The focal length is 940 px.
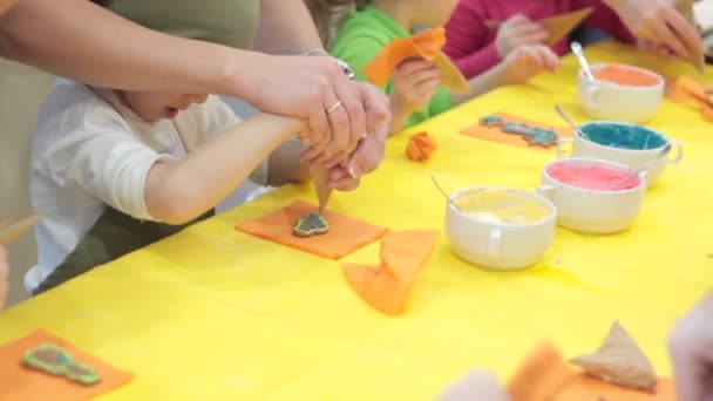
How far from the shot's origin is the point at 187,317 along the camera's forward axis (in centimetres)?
88

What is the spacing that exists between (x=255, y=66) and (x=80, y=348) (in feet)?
1.26

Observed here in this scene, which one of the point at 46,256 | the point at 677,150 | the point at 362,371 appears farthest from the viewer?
the point at 677,150

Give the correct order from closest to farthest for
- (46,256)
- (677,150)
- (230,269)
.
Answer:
1. (230,269)
2. (46,256)
3. (677,150)

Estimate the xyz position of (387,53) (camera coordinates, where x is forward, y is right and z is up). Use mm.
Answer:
(1340, 44, 210)

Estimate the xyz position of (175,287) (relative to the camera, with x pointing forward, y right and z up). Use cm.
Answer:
(93, -18, -9)

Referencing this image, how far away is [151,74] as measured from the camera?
1.03 metres

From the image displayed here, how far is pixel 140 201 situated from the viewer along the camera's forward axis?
3.32 feet

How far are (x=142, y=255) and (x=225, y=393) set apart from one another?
0.27m

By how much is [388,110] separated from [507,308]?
341 mm

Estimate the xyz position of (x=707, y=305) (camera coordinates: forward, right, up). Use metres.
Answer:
(0.55, 0.21, -0.06)

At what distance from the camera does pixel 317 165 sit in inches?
45.0

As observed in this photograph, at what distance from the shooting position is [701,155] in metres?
1.41

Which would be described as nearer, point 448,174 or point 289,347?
point 289,347

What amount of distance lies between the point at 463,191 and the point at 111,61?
42 cm

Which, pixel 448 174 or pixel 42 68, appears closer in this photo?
pixel 42 68

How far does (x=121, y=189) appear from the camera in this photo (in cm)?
102

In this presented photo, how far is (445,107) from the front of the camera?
181cm

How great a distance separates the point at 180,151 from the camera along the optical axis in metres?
1.25

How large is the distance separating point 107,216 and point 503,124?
0.64 m

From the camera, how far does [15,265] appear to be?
6.40ft

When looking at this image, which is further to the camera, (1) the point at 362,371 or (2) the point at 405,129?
(2) the point at 405,129

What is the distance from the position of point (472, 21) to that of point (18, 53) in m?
1.37
